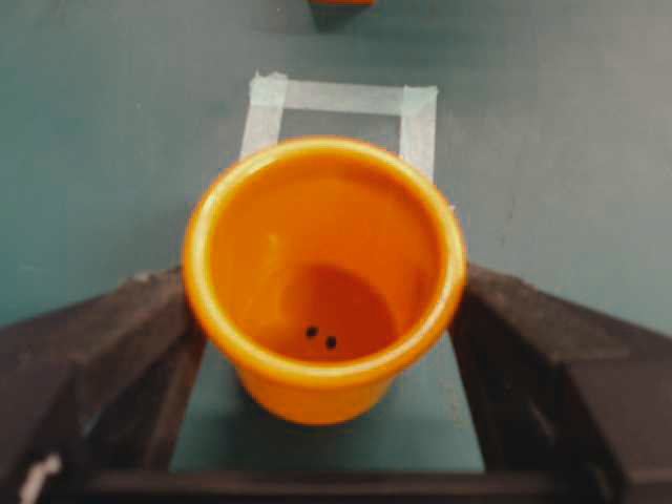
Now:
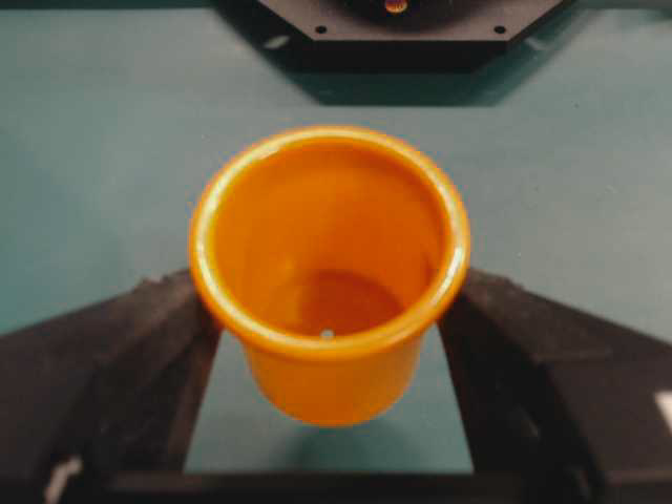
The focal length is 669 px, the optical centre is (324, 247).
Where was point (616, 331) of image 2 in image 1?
on the gripper
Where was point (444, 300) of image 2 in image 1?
moved
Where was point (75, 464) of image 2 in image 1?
on the gripper
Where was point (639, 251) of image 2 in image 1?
out of view
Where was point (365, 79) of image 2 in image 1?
out of view
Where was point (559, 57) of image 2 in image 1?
out of view
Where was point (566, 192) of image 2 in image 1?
out of view
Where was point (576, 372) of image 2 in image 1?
on the gripper
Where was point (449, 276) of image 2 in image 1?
moved
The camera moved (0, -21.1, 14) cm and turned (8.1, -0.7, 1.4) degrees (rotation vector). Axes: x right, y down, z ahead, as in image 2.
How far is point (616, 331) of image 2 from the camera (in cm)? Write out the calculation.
Same point in image 1: it moves with the camera, so can't triangulate
Depth: about 10.6 cm
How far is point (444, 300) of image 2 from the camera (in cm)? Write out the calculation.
Same point in image 1: it moved, so can't triangulate
Depth: about 11.2 cm
